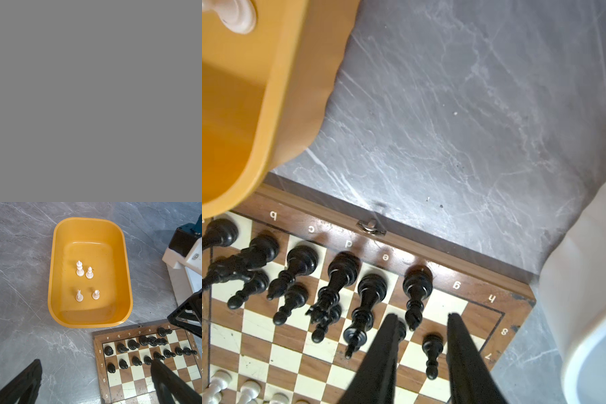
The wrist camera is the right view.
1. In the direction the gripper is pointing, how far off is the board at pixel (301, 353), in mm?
52 mm
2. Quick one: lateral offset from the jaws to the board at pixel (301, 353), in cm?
9.7 cm to the left
